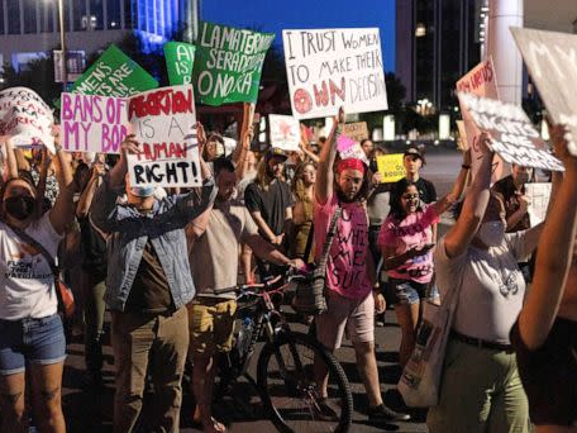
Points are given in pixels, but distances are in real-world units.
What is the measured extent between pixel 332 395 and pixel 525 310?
3607 millimetres

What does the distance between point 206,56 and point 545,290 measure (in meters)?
4.87

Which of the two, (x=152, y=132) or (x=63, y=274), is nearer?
(x=152, y=132)

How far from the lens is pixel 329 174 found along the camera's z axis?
5226mm

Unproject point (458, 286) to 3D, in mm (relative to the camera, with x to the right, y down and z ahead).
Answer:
(853, 352, 3659)

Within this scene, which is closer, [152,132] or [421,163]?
[152,132]

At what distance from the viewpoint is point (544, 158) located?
3090 mm

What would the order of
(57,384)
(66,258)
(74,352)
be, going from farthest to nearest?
(74,352) > (66,258) > (57,384)

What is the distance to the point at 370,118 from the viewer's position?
239 feet

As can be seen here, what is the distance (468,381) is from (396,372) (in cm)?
338

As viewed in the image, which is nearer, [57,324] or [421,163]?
[57,324]

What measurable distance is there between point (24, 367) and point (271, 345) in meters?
1.78

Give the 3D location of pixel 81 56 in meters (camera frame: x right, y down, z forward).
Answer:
(-19.01, -14.73, 68.85)

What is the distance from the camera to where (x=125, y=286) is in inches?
177

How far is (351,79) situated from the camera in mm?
6329

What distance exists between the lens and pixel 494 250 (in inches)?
148

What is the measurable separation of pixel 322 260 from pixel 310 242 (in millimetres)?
733

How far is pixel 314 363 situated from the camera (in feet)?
17.8

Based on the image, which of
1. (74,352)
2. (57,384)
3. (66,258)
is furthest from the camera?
(74,352)

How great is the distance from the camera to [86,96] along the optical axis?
5.27m

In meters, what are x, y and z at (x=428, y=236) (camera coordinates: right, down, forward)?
(1.17, 0.16, 6.10)

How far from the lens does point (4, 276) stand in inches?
175

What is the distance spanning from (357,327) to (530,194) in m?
1.74
